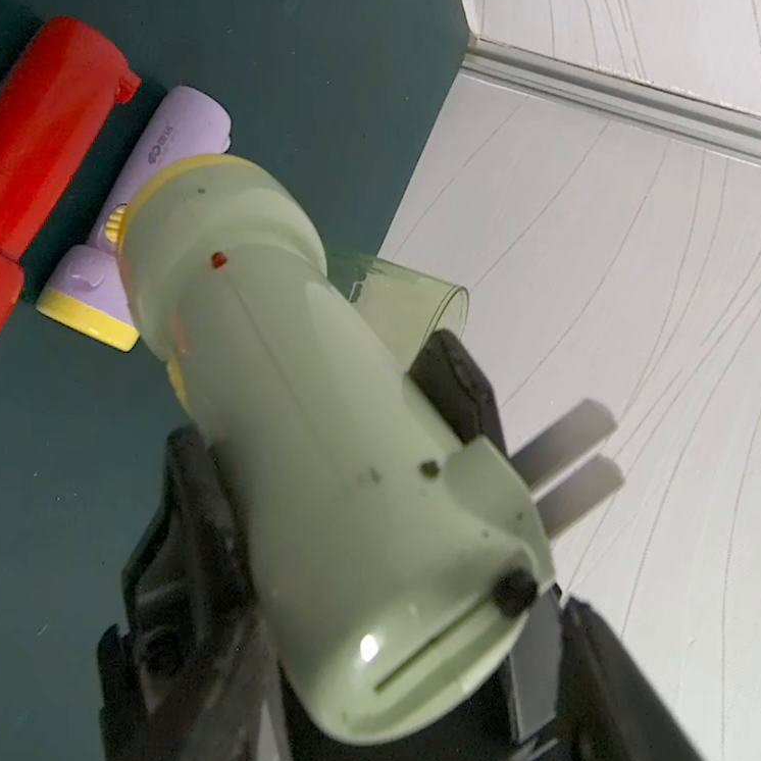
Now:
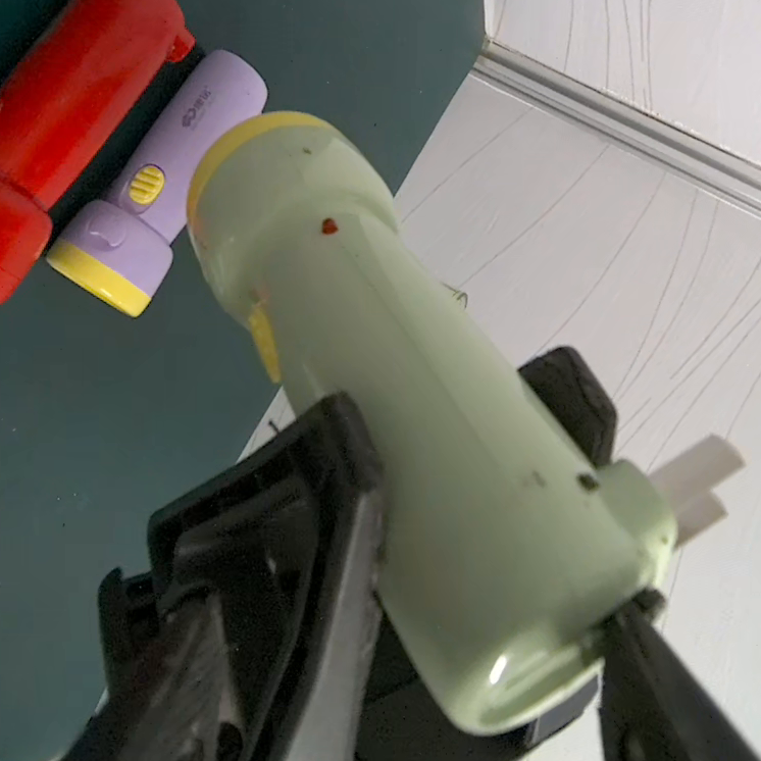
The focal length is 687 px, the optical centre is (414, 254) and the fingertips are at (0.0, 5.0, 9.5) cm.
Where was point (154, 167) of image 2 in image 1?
[125, 207]
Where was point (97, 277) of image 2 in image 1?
[84, 318]
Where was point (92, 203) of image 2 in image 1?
[73, 248]
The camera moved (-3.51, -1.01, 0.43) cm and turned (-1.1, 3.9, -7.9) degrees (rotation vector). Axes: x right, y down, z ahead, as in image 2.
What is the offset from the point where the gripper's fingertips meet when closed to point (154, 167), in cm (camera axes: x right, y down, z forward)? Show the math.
Match in image 1: (125, 207)
Lens distortion: small
With the camera's turn undone = (125, 207) rotated by (1.1, -3.9, 7.9) degrees = (78, 148)
Shift in x = 78 − 154 = -76 px
Pixels from centre = 78 − 414 = -336 px
Depth = (focal length × move right − pixels from centre × move ahead) / shift = (687 × (-3.51) − (-336) × 0.43) / (-76) = (-2411.37 − (-144.48)) / (-76) = -2266.89 / (-76) = 29.8 cm
Right of the camera ≈ -11.3 cm
Down from the camera ≈ -3.5 cm
From the fingertips = (right, down, depth) − fingertips = (-11.3, -3.5, 29.8) − (0.0, 5.0, 9.5) = (-11.3, -8.5, 20.3) cm
Between the fingers? no
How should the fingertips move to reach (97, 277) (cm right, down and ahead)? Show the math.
Match in image 1: (84, 318)
Lens distortion: small
With the camera's turn undone = (84, 318) rotated by (1.1, -3.9, 7.9) degrees = (20, 256)
Shift in x = 20 − 97 = -77 px
Pixels from centre = 20 − 414 = -394 px
Depth = (focal length × move right − pixels from centre × move ahead) / shift = (687 × (-3.51) − (-394) × 0.43) / (-77) = (-2411.37 − (-169.42)) / (-77) = -2241.95 / (-77) = 29.1 cm
Right of the camera = (x − centre x) × depth / focal length = (97 − 414) × 29.1 / 687 = -13.4 cm
Down from the camera = (y − centre y) × depth / focal length = (277 − 254) × 29.1 / 687 = 1.0 cm
From the fingertips = (right, down, depth) − fingertips = (-13.4, 1.0, 29.1) − (0.0, 5.0, 9.5) = (-13.4, -4.0, 19.6) cm
Between the fingers? no
